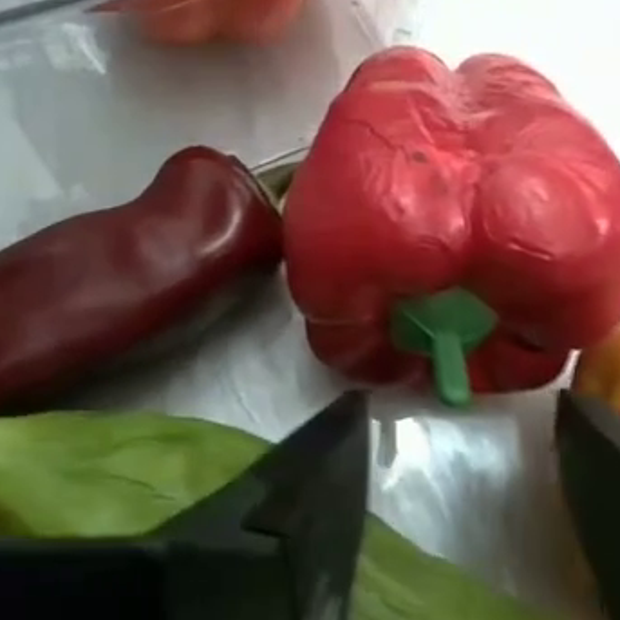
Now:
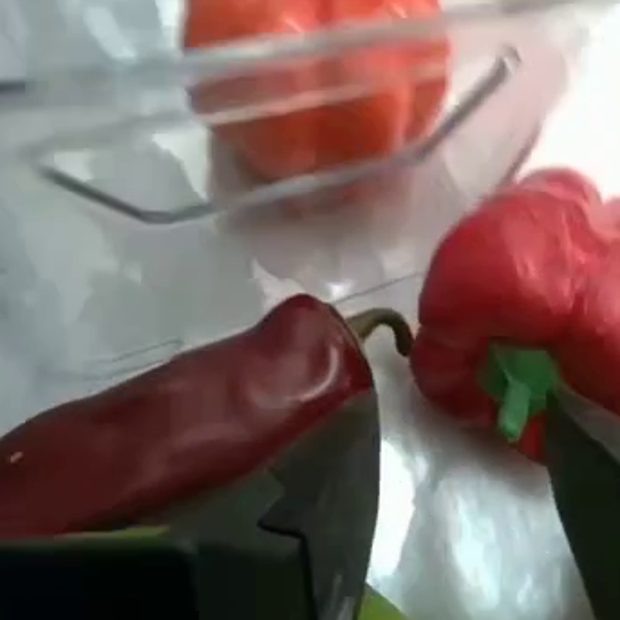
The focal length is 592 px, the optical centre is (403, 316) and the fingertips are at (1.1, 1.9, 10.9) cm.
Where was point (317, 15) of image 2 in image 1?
out of view
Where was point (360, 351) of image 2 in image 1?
[270, 203]
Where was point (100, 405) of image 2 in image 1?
out of view
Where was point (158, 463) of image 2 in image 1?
[39, 333]
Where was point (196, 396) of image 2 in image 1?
[80, 260]
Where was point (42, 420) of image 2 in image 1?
out of view
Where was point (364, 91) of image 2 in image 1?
out of view
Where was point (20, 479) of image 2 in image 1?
out of view
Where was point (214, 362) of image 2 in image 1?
[99, 223]
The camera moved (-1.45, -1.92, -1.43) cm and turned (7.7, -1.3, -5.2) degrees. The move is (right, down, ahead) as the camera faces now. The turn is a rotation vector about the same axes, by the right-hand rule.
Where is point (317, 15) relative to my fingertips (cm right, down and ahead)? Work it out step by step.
Same point in image 1: out of view, so can't triangulate
Depth ≈ 15.5 cm
Right of the camera = (x - centre x) × depth / focal length = (317 - 403) × 15.5 / 592 = -2.3 cm
Down from the camera = (y - centre y) × depth / focal length = (15 - 316) × 15.5 / 592 = -7.9 cm
From the fingertips = (right, down, depth) - fingertips = (-2.3, -7.9, 15.5) - (1.1, 1.9, 10.9) = (-3.4, -9.8, 4.6) cm
Would closing now pinch that exact spot? no
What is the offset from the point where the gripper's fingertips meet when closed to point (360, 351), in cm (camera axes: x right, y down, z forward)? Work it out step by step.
Same point in image 1: (270, 203)
Lens distortion: small
With the camera's turn undone = (270, 203) rotated by (-7.7, 1.3, 5.2) degrees = (293, 273)
Disparity in y = 273 - 351 = -78 px
Pixels from centre = 273 - 316 = -43 px
Depth = (focal length × move down - pixels from centre × move ahead) / disparity = (592 × (-1.92) - (-43) × (-1.43)) / (-78) = (-1136.64 - 61.49) / (-78) = -1198.13 / (-78) = 15.4 cm
Right of the camera = (x - centre x) × depth / focal length = (360 - 403) × 15.4 / 592 = -1.1 cm
Down from the camera = (y - centre y) × depth / focal length = (351 - 316) × 15.4 / 592 = 0.9 cm
From the fingertips = (right, down, depth) - fingertips = (-1.1, 0.9, 15.4) - (1.1, 1.9, 10.9) = (-2.2, -1.0, 4.5) cm
Would closing now pinch that exact spot? no
